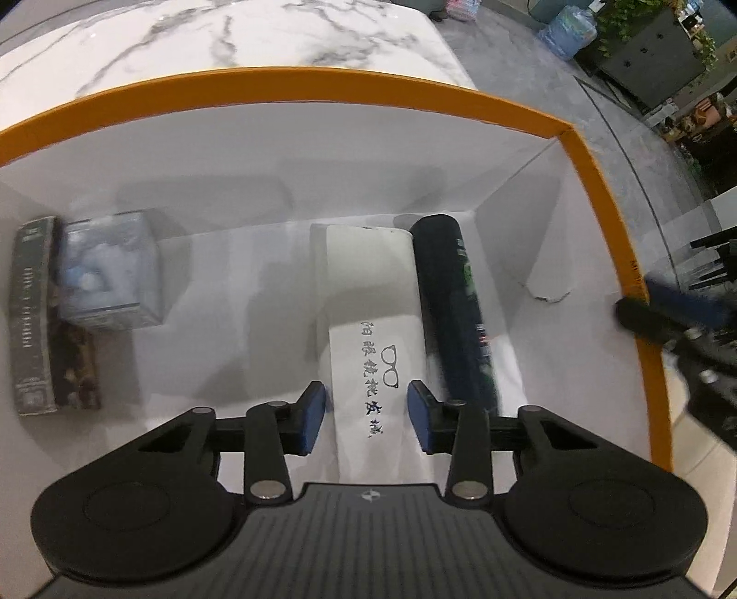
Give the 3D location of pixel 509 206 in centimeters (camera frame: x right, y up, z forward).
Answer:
(9.4, 6.8, 21.3)

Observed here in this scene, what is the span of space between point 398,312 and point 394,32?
1.171 feet

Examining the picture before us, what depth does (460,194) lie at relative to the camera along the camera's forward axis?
8.54 inches

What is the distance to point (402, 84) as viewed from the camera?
0.370ft

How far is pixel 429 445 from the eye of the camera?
0.313ft

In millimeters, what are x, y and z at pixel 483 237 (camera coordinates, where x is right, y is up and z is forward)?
(84, 52, 243)

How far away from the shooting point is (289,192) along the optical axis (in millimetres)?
168

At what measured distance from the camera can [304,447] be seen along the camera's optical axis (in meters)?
0.09

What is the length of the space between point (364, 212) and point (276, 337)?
94 mm

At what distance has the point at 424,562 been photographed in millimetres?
42

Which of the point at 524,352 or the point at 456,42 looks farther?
the point at 456,42

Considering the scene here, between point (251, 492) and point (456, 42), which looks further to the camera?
point (456, 42)

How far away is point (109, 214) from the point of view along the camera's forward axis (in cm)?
12.4

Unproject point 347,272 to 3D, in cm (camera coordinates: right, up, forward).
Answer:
(-1.1, 1.6, 16.1)

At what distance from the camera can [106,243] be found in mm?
122

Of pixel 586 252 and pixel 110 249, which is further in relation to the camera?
pixel 586 252

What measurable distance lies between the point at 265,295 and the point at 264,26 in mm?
287

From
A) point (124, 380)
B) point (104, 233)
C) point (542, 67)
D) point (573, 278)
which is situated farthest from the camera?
point (542, 67)

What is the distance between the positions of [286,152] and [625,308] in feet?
0.56

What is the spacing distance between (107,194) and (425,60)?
1.138ft

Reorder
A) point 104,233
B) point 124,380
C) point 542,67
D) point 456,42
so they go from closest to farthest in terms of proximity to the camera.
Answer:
1. point 104,233
2. point 124,380
3. point 456,42
4. point 542,67

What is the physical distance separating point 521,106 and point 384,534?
0.579 ft

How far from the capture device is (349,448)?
0.464 feet
